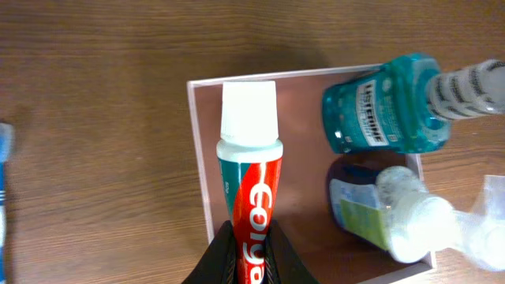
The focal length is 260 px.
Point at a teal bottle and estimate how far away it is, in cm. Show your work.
Location: (391, 110)
Edge pixels: (413, 54), (413, 152)
Size in pixels = 152 − 54 = 98 px
Real size ≈ 7.5 cm
Distance = focal length × real size ÷ size in pixels = 260 × 7.5 ÷ 98 = 19.9 cm
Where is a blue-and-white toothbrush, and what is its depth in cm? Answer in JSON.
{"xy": [5, 128], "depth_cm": 23.8}
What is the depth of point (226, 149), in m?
0.077
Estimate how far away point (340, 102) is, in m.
0.266
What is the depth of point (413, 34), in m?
0.349
